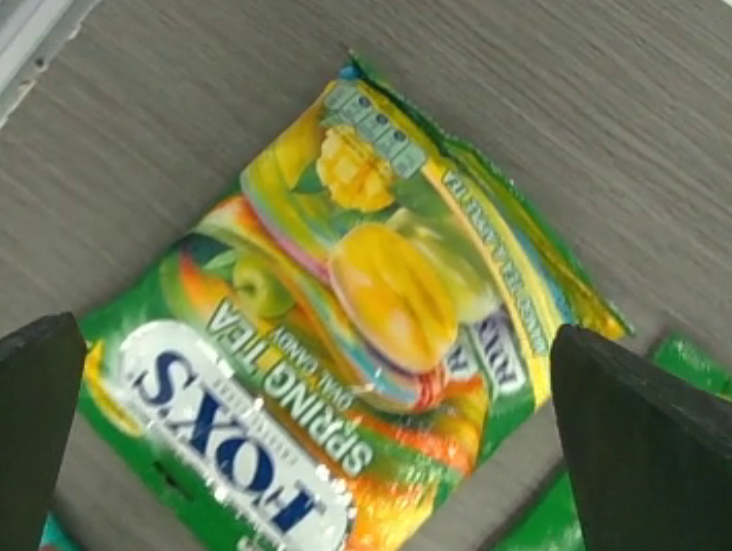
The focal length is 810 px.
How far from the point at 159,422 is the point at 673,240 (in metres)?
0.19

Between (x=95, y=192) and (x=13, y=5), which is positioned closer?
(x=95, y=192)

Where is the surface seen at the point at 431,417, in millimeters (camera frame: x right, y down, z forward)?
(21, 46, 269)

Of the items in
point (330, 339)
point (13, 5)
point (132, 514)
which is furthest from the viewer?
point (13, 5)

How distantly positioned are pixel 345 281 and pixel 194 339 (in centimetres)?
5.3

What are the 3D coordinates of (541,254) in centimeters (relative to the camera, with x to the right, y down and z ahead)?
(5.9, -0.7, 27.6)

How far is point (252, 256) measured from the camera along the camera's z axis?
0.27 m

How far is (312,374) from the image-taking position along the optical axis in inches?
10.51

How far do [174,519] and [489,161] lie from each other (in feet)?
0.57

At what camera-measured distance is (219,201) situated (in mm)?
294

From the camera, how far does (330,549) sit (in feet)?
0.89

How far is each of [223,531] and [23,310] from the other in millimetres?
108

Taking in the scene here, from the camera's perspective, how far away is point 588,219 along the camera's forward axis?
0.30m

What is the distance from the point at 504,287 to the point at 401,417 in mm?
55

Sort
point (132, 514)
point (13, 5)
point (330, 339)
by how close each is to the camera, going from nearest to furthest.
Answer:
point (330, 339) < point (132, 514) < point (13, 5)

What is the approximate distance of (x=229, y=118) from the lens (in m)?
0.29

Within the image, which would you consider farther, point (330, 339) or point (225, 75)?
point (225, 75)

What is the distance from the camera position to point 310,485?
0.27 metres

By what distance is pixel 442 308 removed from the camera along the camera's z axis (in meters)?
0.27

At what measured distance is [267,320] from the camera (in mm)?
266

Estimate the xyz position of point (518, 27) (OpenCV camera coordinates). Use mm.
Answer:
(56, -92, 300)

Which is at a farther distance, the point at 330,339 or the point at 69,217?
the point at 69,217

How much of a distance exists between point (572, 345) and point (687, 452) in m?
0.04
